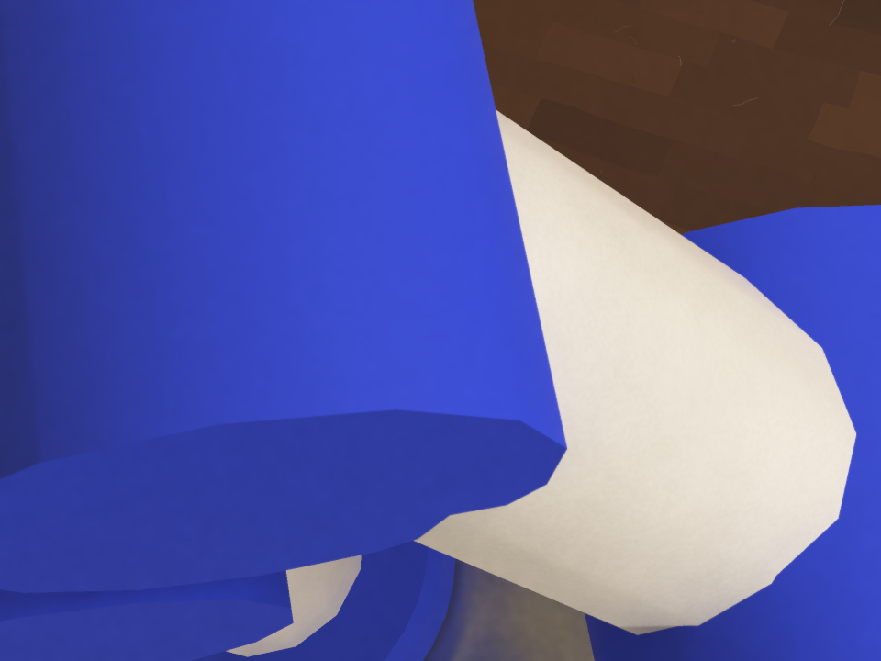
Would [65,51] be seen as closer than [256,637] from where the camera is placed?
Yes

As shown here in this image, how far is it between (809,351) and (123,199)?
134mm

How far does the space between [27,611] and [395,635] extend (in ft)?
0.669

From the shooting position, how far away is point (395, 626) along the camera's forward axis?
0.423 m

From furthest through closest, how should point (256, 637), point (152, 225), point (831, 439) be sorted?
point (256, 637) > point (831, 439) > point (152, 225)

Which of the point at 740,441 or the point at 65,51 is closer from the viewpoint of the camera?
the point at 65,51

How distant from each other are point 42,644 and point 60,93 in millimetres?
128

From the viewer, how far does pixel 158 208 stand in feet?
0.520

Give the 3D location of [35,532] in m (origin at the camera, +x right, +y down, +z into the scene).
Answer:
(-0.051, 0.025, 0.179)

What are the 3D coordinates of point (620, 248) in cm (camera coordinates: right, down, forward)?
(2.7, -1.3, 21.7)

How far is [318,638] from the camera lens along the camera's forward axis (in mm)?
426

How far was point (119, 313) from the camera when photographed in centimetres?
15.5

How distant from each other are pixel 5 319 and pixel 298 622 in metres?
0.261

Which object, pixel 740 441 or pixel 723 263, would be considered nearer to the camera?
pixel 740 441

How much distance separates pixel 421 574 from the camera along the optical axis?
427 mm

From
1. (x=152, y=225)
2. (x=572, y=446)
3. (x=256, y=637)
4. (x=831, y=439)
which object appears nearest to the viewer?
(x=152, y=225)

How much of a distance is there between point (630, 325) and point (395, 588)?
0.232 meters

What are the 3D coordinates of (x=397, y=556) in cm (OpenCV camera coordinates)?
(-1.3, 6.8, 43.0)

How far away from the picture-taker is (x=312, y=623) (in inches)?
16.40

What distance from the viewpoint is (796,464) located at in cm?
23.5

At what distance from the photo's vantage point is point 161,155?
160mm

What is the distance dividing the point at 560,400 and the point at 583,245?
23 mm

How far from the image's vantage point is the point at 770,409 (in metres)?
0.232
